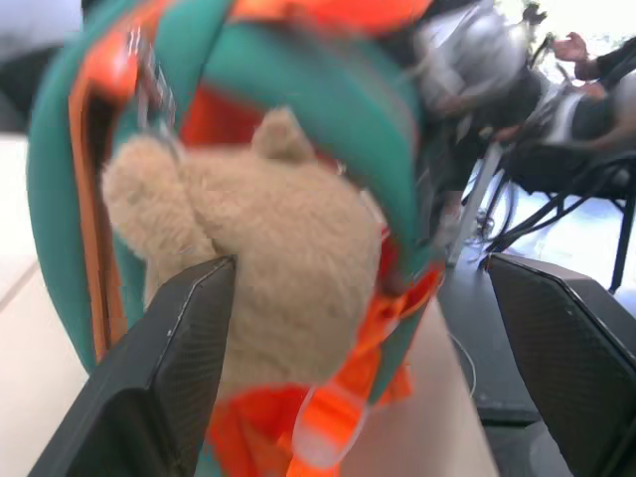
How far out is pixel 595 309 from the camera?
6.6 cm

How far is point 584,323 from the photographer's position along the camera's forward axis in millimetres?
66

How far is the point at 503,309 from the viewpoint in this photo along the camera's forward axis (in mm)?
97

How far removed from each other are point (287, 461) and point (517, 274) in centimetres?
17.7

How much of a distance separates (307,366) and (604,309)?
7.2 cm

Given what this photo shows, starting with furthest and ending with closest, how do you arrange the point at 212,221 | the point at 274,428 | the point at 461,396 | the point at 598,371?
the point at 461,396, the point at 274,428, the point at 212,221, the point at 598,371

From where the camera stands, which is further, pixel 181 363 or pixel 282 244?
pixel 282 244

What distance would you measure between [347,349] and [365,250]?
1.17 inches

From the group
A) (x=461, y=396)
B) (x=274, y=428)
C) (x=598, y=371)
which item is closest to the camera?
(x=598, y=371)

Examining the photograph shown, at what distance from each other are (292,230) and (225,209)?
1.8cm

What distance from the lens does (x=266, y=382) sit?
0.11m

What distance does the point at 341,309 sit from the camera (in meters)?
0.10

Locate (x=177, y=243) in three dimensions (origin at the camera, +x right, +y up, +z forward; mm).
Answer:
(-33, -1, 92)

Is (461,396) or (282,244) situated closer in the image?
(282,244)

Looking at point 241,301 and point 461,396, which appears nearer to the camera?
point 241,301

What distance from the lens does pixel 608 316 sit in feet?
0.21

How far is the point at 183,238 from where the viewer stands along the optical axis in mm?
92

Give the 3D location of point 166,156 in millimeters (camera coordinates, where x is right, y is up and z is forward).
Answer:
(-40, 22, 102)

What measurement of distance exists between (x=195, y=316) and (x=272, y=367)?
0.140 ft

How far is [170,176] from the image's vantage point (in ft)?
0.33

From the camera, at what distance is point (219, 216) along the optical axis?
96mm

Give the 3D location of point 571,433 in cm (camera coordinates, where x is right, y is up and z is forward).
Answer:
(4.5, -3.5, 6.9)

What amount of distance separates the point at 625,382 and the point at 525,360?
0.03 meters
